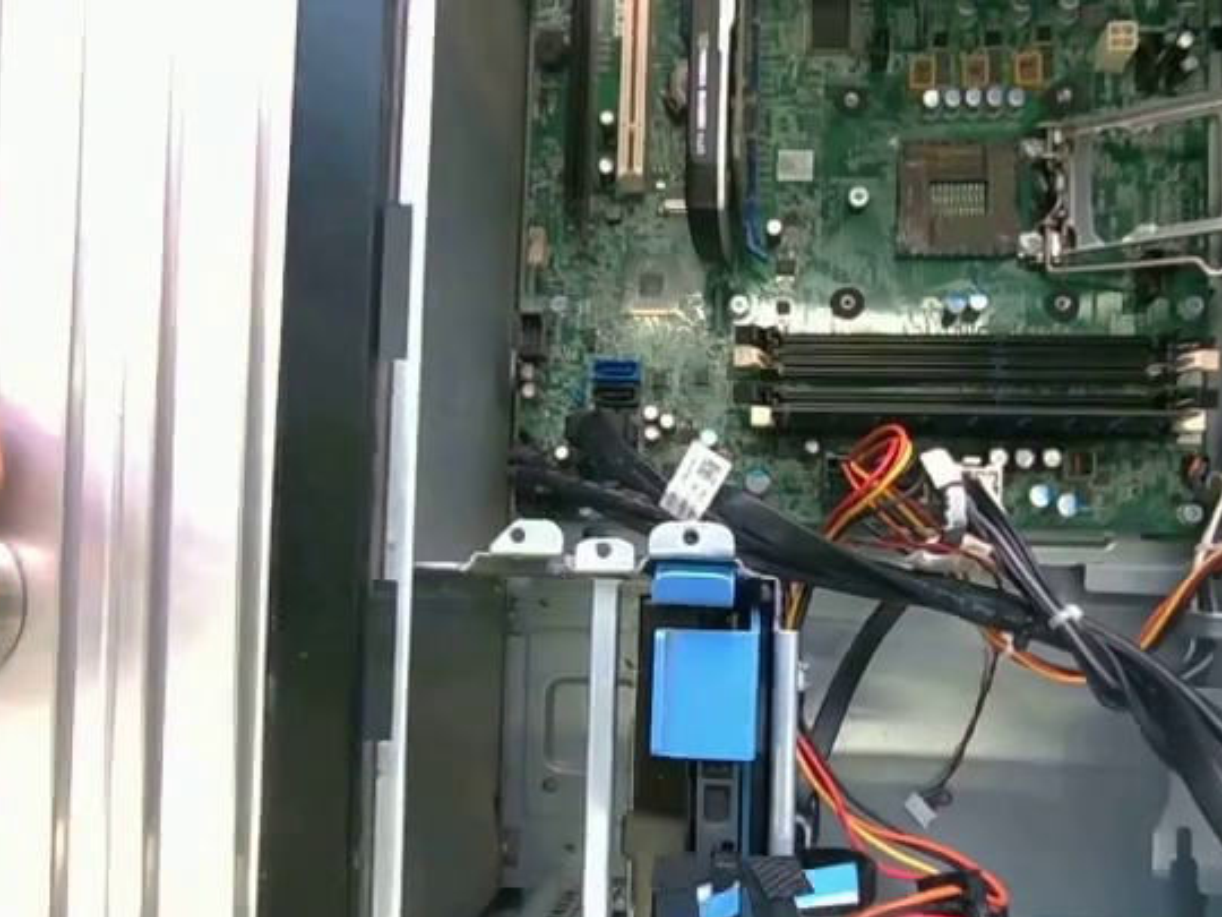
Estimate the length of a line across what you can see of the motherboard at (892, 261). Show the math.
Actual span ≈ 24.0 cm
Opposite edges: (523, 253), (1198, 268)
Span in the image = √((1198 − 523)² + (268 − 253)²) = 675 px
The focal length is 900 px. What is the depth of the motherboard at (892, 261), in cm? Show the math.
Distance from the camera = focal length × actual span / span in the image = 900 × 24.0 / 675 = 32.0 cm
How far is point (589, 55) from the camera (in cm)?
32.9
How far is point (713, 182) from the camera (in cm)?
26.4
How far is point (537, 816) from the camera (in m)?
0.34
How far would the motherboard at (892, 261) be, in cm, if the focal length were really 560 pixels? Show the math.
Distance from the camera = focal length × actual span / span in the image = 560 × 24.0 / 675 = 19.9 cm
